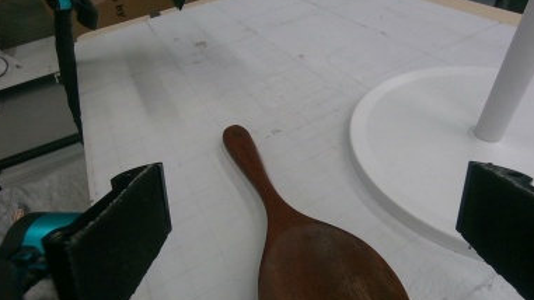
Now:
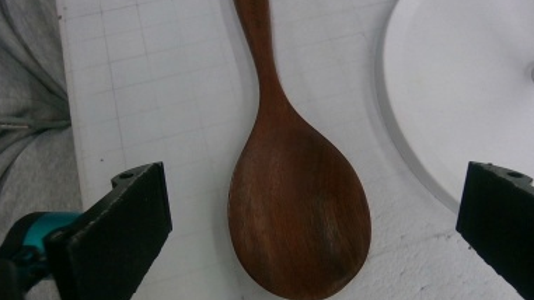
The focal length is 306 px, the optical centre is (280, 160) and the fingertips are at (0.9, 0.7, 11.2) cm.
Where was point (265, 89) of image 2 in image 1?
[268, 203]
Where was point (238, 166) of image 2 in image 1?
[261, 273]
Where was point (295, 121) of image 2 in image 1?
[301, 220]
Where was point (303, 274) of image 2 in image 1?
out of view
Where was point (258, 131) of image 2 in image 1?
[271, 237]
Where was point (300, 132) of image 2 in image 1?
[309, 227]
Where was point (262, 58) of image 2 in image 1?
[260, 181]
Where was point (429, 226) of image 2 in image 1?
[464, 280]
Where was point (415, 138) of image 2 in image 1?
[409, 204]
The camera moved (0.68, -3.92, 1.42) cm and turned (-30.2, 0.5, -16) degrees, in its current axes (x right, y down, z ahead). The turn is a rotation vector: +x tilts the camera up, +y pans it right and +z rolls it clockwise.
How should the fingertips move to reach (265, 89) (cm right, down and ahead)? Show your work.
Same point in image 1: (268, 203)
Lens distortion: small
Without the rotation = (268, 203) rotated by (30.2, -0.5, 16) degrees = (276, 31)
Disparity in y = 31 - 89 = -58 px
Pixels from centre = 31 - 160 = -129 px
Depth = (focal length × move down - pixels from centre × move ahead) / disparity = (306 × (-3.92) - (-129) × 1.42) / (-58) = (-1199.52 - (-183.18)) / (-58) = -1016.34 / (-58) = 17.5 cm
Right of the camera = (x - centre x) × depth / focal length = (265 - 280) × 17.5 / 306 = -0.9 cm
Down from the camera = (y - centre y) × depth / focal length = (89 - 160) × 17.5 / 306 = -4.1 cm
From the fingertips = (right, down, depth) - fingertips = (-0.9, -4.1, 17.5) - (0.9, 0.7, 11.2) = (-1.8, -4.8, 6.3) cm
Between the fingers? no
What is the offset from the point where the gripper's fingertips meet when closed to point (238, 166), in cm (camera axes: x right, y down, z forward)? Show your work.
Same point in image 1: (261, 273)
Lens distortion: small
Without the rotation = (261, 273) rotated by (30.2, -0.5, 16) degrees = (252, 99)
Disparity in y = 99 - 166 = -67 px
Pixels from centre = 99 - 160 = -61 px
Depth = (focal length × move down - pixels from centre × move ahead) / disparity = (306 × (-3.92) - (-61) × 1.42) / (-67) = (-1199.52 - (-86.62)) / (-67) = -1112.9 / (-67) = 16.6 cm
Right of the camera = (x - centre x) × depth / focal length = (238 - 280) × 16.6 / 306 = -2.3 cm
Down from the camera = (y - centre y) × depth / focal length = (166 - 160) × 16.6 / 306 = 0.3 cm
From the fingertips = (right, down, depth) - fingertips = (-2.3, 0.3, 16.6) - (0.9, 0.7, 11.2) = (-3.2, -0.4, 5.4) cm
Between the fingers? no
